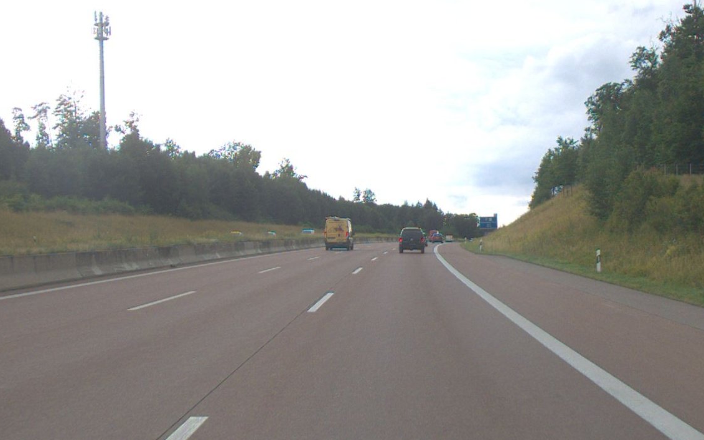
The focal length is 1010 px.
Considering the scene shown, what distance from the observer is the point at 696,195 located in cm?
3762

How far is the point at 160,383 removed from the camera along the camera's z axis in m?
10.2

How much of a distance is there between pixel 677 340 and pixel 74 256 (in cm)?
2162

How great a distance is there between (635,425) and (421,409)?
5.95 ft

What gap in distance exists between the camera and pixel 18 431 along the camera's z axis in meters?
7.82

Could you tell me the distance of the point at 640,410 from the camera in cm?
870

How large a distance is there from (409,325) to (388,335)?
165cm

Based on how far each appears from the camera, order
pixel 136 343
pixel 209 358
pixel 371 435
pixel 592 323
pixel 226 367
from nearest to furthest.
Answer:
pixel 371 435 < pixel 226 367 < pixel 209 358 < pixel 136 343 < pixel 592 323

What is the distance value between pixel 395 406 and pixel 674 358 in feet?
16.2

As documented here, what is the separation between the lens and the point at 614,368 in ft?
37.1

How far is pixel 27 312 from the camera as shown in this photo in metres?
18.6

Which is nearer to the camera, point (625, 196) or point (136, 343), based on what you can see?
point (136, 343)

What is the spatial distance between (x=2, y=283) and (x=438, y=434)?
65.6ft

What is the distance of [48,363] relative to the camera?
1177 centimetres

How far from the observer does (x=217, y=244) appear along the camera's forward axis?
2140 inches

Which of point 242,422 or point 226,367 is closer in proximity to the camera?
point 242,422

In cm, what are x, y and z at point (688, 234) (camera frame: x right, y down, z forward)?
(1334, 55, 3921)

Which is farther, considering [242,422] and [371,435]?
[242,422]

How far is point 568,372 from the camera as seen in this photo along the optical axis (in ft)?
36.2

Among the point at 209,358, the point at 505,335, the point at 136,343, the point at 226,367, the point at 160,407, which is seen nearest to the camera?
the point at 160,407

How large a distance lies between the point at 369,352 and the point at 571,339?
11.1ft

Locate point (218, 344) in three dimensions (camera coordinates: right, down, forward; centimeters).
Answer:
(-181, 162, 1378)

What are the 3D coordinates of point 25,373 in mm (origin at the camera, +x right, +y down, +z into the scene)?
(-3489, 1569, 10972)
